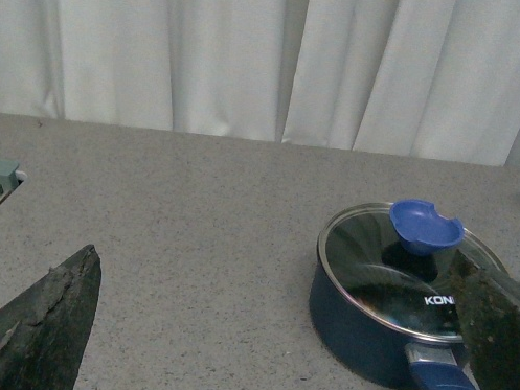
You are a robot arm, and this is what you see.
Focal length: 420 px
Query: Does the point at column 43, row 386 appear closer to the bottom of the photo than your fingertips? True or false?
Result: True.
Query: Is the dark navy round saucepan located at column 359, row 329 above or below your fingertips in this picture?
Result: Below.
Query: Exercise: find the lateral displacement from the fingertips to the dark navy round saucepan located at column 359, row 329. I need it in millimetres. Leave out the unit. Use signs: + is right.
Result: +94
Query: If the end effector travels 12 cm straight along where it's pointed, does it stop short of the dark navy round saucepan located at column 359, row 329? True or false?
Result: True.
